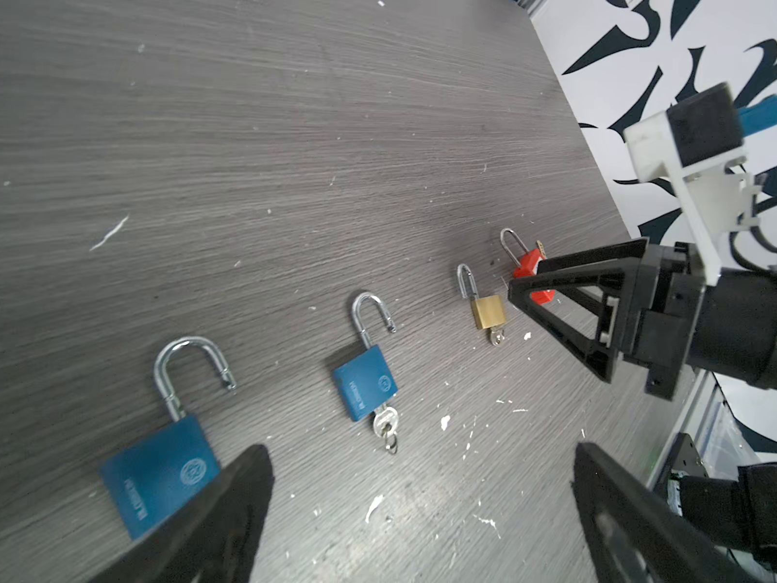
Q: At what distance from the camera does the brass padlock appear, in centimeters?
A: 31
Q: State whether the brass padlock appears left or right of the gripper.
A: right
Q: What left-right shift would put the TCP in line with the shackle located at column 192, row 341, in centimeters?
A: left: 12
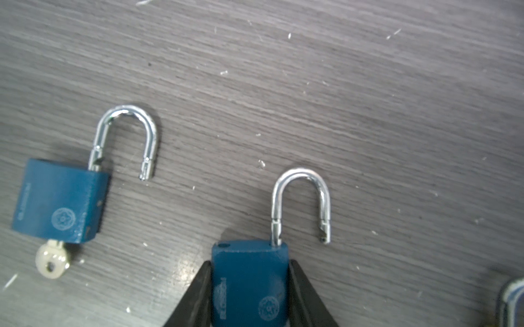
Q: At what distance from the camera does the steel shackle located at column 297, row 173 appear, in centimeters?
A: 10
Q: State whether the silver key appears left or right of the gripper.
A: left
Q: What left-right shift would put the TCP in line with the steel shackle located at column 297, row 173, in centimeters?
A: right: 3
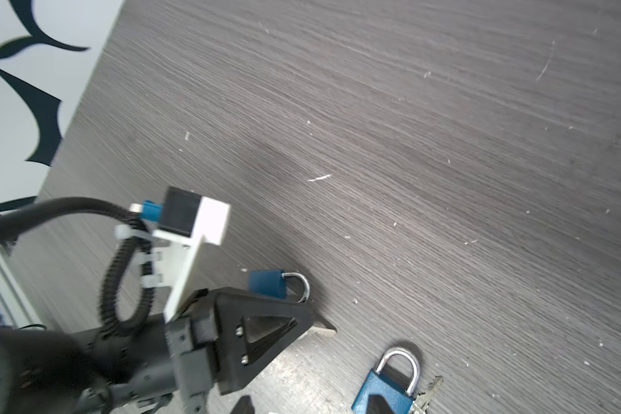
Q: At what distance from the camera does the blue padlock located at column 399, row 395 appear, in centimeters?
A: 22
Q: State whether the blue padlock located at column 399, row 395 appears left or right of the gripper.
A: right
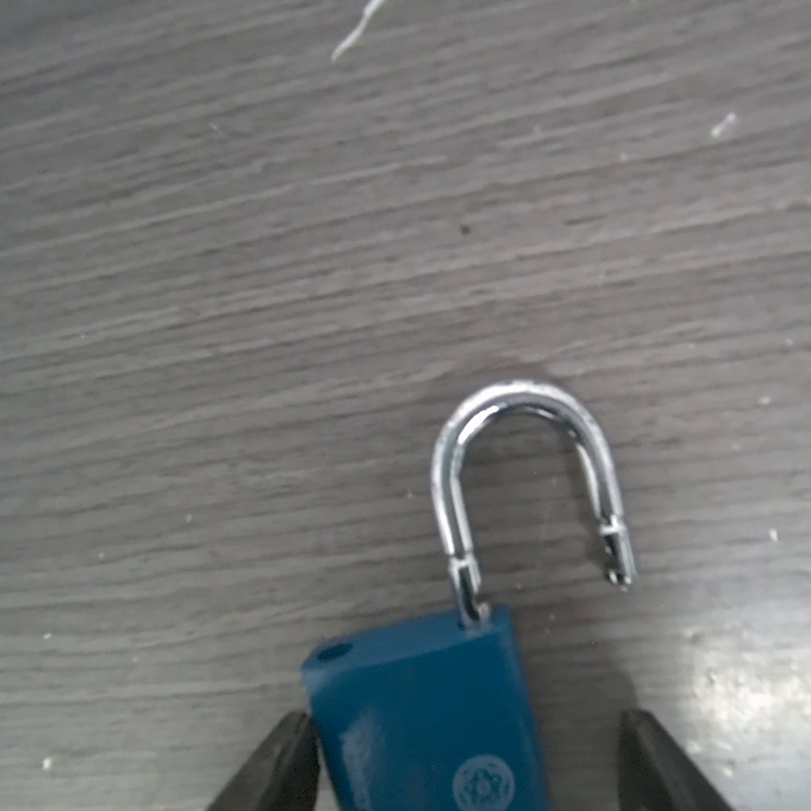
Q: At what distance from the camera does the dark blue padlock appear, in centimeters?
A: 9
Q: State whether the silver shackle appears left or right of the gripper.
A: right
